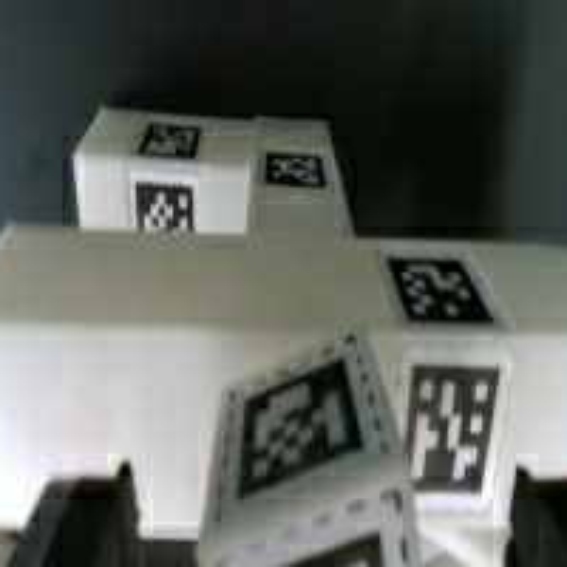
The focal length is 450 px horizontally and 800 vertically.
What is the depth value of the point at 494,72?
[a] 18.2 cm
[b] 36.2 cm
[a]
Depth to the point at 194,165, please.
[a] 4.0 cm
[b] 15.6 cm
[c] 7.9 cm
[b]
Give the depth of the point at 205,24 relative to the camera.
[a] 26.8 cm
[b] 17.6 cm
[b]
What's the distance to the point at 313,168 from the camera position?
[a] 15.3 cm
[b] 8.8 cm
[a]
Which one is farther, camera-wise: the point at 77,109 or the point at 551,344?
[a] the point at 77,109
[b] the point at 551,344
[a]
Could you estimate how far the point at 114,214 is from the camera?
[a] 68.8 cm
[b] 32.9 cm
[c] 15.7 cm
[c]
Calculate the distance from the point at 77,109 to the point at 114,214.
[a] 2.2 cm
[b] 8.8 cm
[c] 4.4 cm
[c]
